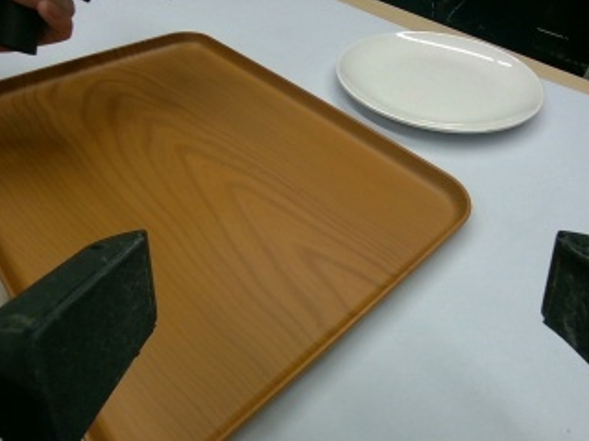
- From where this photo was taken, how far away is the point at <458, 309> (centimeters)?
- 22.7 centimeters
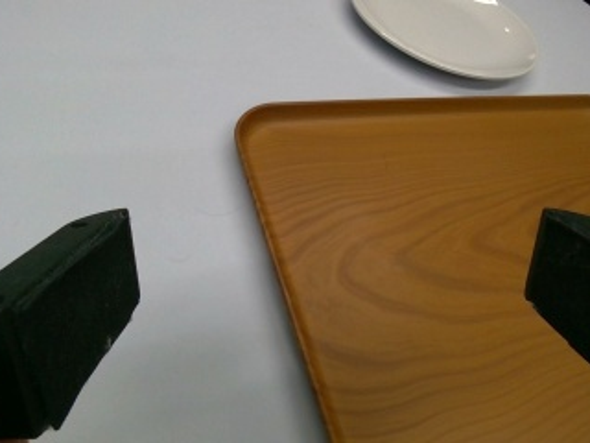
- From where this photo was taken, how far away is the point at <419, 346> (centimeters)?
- 19.5 centimeters
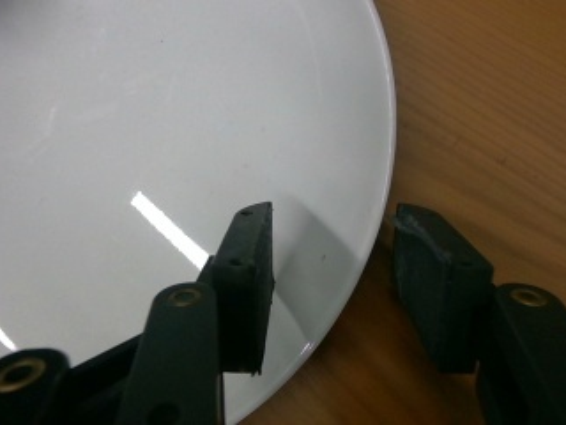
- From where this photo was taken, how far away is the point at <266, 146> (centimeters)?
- 12.2 centimeters
